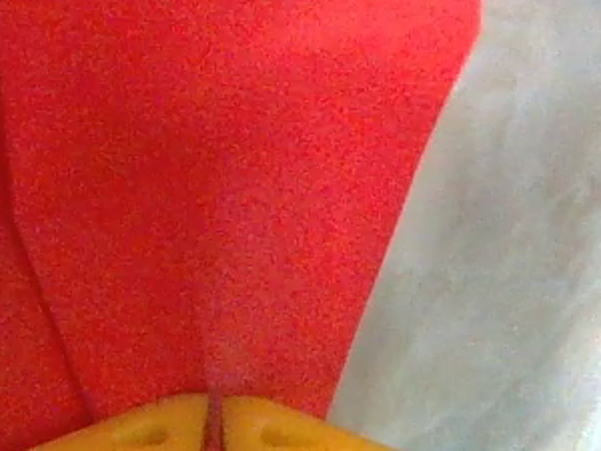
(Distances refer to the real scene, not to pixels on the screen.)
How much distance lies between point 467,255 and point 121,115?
82 mm

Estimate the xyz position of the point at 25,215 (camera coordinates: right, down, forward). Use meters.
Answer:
(-0.024, -0.001, 0.067)

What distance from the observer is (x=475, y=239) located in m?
0.138

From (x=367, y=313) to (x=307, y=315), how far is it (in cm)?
2.3

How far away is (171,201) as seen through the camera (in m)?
0.077

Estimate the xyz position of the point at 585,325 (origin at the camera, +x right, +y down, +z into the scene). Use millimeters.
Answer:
(65, 22, 192)

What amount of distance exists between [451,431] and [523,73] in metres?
0.069

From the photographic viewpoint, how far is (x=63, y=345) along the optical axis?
0.076 metres

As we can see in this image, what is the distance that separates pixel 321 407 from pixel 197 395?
2.7 cm

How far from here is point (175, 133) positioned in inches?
2.92

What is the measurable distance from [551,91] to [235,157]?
80mm

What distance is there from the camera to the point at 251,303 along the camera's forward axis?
0.298ft

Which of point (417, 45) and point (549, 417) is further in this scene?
point (549, 417)

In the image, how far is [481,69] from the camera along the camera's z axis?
0.121 meters

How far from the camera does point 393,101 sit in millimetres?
97

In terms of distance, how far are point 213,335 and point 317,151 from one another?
0.024m

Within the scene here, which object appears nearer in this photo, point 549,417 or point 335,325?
point 335,325

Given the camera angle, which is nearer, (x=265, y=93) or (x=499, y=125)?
(x=265, y=93)

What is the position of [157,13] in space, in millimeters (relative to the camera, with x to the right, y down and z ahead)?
(-13, -19, 68)

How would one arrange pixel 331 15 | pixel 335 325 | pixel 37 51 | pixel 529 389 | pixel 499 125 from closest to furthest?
pixel 37 51 < pixel 331 15 < pixel 335 325 < pixel 499 125 < pixel 529 389

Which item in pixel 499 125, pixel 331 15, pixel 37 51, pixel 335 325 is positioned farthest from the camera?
pixel 499 125

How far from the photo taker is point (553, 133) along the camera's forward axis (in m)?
0.147

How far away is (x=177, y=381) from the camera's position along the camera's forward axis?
8.7 cm
